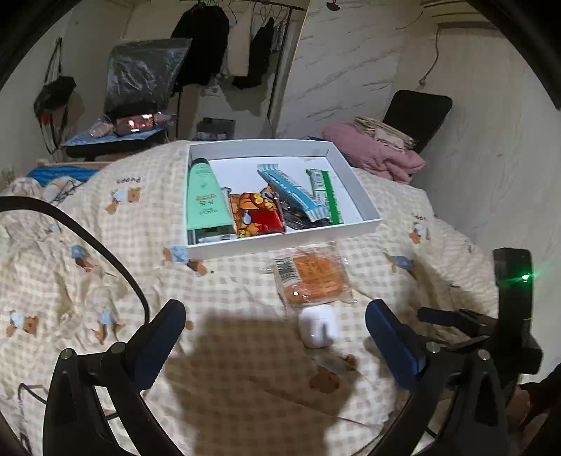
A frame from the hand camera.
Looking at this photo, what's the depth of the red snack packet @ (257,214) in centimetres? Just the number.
24.1
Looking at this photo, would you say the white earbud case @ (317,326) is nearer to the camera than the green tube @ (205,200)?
yes
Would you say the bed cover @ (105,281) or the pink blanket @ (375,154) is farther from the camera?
pink blanket
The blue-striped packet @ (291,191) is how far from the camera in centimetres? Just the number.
29.2
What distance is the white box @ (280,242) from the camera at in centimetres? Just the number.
25.8
